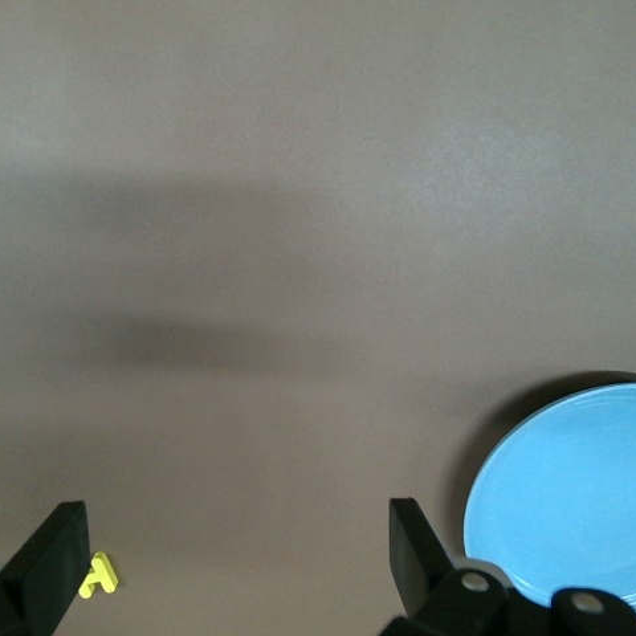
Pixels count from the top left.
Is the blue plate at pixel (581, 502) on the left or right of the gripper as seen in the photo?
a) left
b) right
b
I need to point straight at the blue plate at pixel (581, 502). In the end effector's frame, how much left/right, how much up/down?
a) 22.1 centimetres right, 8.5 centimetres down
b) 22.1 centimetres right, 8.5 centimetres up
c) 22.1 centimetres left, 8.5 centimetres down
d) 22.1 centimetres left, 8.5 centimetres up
a
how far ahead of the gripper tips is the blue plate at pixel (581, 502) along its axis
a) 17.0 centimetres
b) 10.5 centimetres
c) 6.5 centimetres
a
